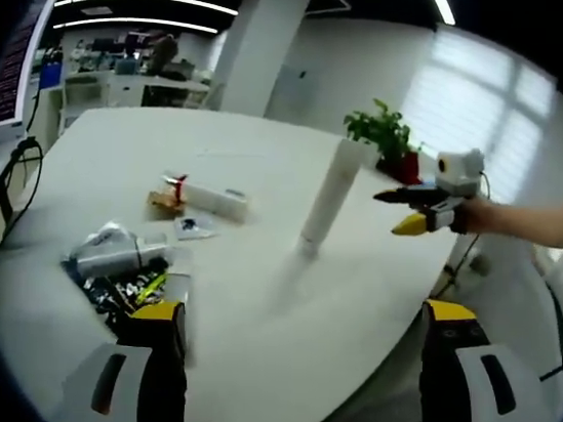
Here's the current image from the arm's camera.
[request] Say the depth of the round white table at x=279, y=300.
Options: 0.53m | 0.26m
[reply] 0.26m
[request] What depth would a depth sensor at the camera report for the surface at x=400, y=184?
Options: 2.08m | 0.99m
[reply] 0.99m
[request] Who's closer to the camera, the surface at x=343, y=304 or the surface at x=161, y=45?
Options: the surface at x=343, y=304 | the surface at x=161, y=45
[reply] the surface at x=343, y=304
